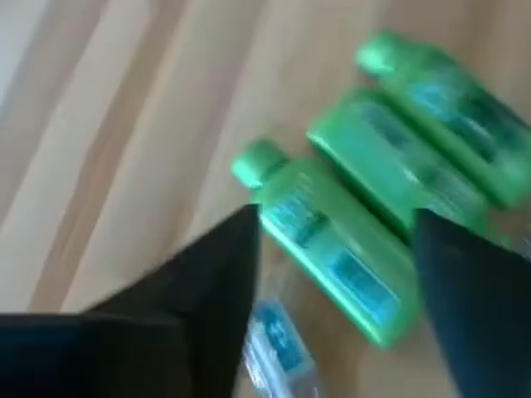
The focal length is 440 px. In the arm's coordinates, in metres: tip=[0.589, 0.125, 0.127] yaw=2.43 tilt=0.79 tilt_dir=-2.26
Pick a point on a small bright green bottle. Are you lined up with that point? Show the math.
Small bright green bottle: pixel (408, 179)
Going straight down, the gripper lands at: (329, 280)
Gap right in the image ≈ 0.033 m
Gap up in the image ≈ 0.039 m
Image right, in the arm's axes = (cos(yaw), sin(yaw)) = (cos(2.43), sin(2.43)) = (-0.757, 0.653)
Image up, in the arm's axes = (-sin(yaw), cos(yaw)) = (-0.653, -0.757)
Move = gap right × image right + gap up × image up = 0.033 × (-0.757, 0.653) + 0.039 × (-0.653, -0.757) = (-0.050, -0.008) m
Target = tip + move = (0.589, 0.125) + (-0.050, -0.008) = (0.539, 0.117) m
Length of the move = √((-0.050)² + (-0.008)²) = 0.051 m
Lined up (within 0.02 m)? 0.051 ≥ 0.02, so no
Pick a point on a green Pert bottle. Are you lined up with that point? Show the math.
Green Pert bottle: pixel (342, 244)
Going straight down, the gripper lands at: (329, 280)
Gap right in the image ≈ 0.006 m
Gap up in the image ≈ 0.013 m
Image right, in the arm's axes = (cos(yaw), sin(yaw)) = (cos(2.43), sin(2.43)) = (-0.757, 0.653)
Image up, in the arm's axes = (-sin(yaw), cos(yaw)) = (-0.653, -0.757)
Move = gap right × image right + gap up × image up = 0.006 × (-0.757, 0.653) + 0.013 × (-0.653, -0.757) = (-0.013, -0.006) m
Target = tip + move = (0.589, 0.125) + (-0.013, -0.006) = (0.576, 0.119) m
Length of the move = √((-0.013)² + (-0.006)²) = 0.014 m
Lined up (within 0.02 m)? 0.014 < 0.02, so yes
